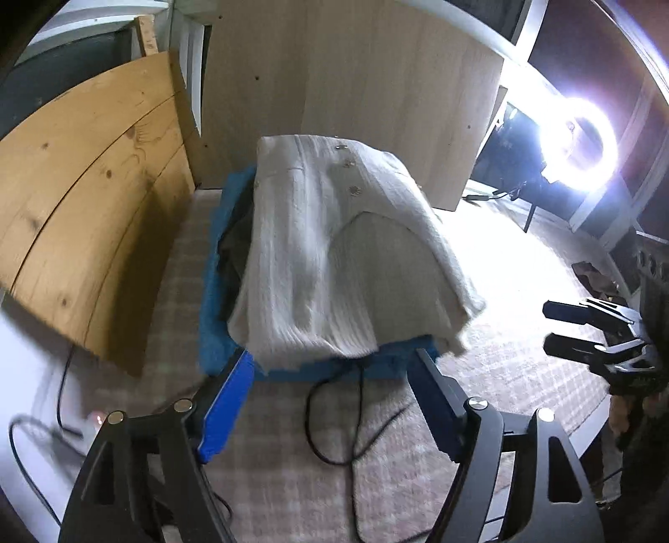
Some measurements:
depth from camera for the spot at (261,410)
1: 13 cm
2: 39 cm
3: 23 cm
3
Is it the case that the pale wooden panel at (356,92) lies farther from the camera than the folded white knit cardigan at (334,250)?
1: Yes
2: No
1
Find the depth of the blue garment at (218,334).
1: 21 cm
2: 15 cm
1
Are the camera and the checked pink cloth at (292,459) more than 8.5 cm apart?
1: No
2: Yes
2
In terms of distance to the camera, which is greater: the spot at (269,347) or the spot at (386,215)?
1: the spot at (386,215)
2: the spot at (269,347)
1
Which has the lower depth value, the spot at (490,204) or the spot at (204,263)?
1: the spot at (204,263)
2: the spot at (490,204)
1
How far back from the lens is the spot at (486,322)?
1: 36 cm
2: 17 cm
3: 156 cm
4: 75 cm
1
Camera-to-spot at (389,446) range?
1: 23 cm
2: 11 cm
1
